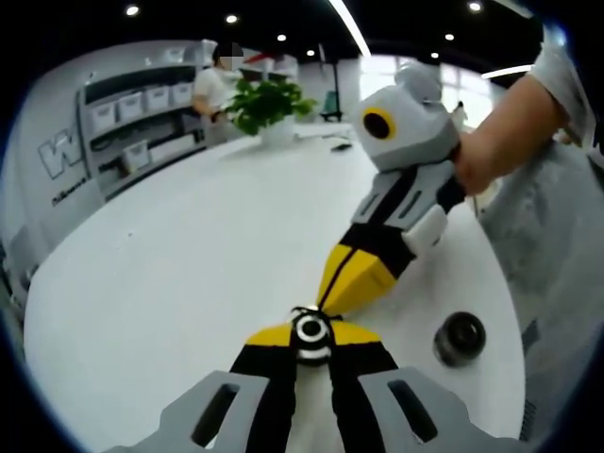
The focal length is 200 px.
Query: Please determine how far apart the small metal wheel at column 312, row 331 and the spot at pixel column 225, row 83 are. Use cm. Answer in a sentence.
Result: The distance separating the small metal wheel at column 312, row 331 and the spot at pixel column 225, row 83 is roughly 162.3 cm.
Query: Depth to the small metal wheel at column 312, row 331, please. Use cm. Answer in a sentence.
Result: The camera depth at the small metal wheel at column 312, row 331 is 12.1 cm.
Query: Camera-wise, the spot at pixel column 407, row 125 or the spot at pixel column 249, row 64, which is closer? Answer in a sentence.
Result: Measured from the camera, the closer of the spot at pixel column 407, row 125 and the spot at pixel column 249, row 64 is the spot at pixel column 407, row 125.
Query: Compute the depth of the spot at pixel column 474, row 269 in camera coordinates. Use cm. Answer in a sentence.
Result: In this image, the depth of the spot at pixel column 474, row 269 is roughly 16.2 cm.
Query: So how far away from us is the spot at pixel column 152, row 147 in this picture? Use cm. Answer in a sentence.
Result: Along the camera's viewing axis, the spot at pixel column 152, row 147 is 156.6 cm out.
